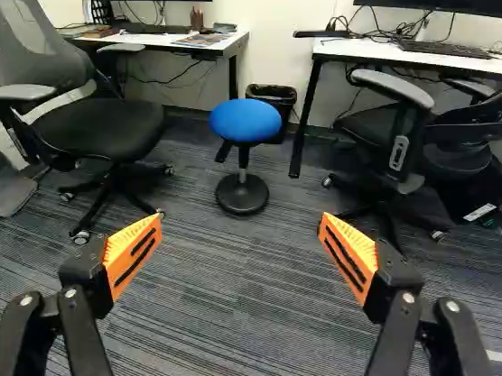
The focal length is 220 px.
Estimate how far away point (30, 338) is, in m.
0.091
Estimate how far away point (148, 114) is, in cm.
101.8
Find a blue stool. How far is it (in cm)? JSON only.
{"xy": [246, 123], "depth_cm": 88.5}
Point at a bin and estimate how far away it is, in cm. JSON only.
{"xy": [282, 97], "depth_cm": 153.3}
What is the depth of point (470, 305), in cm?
87.9
